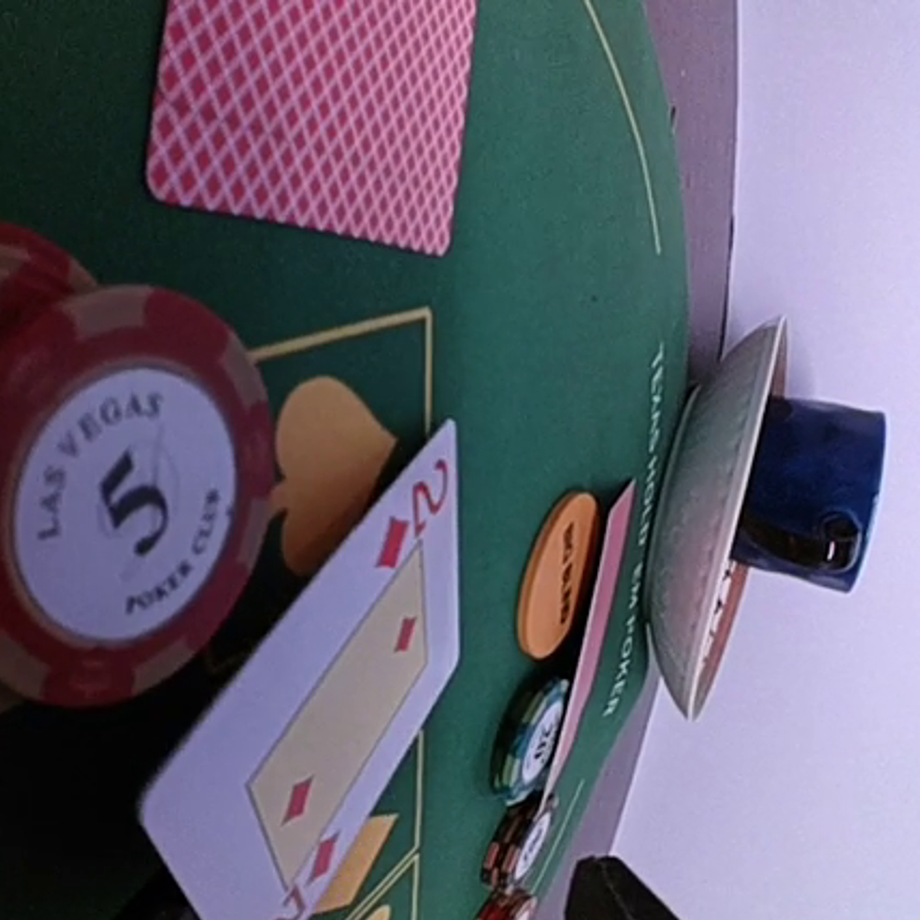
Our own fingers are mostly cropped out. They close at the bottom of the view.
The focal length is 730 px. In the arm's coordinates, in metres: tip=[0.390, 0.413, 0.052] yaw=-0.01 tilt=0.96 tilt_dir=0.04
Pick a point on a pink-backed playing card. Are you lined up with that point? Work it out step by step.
Pink-backed playing card: at (302, 112)
Spot straight below the gripper: (235, 814)
Error right in the image ≈ 0.020 m
Error up in the image ≈ 0.102 m
Image right, in the arm's axes = (cos(yaw), sin(yaw)) = (cos(-0.01), sin(-0.01)) = (1.000, -0.010)
Image up, in the arm's axes = (-sin(yaw), cos(yaw)) = (0.010, 1.000)
Move = error right × image right + error up × image up = 0.020 × (1.000, -0.010) + 0.102 × (0.010, 1.000) = (0.021, 0.102) m
Target = tip + move = (0.390, 0.413) + (0.021, 0.102) = (0.411, 0.515) m
Distance to move = √(0.021² + 0.102²) = 0.104 m
Lined up (within 0.02 m)? 0.104 ≥ 0.02, so no
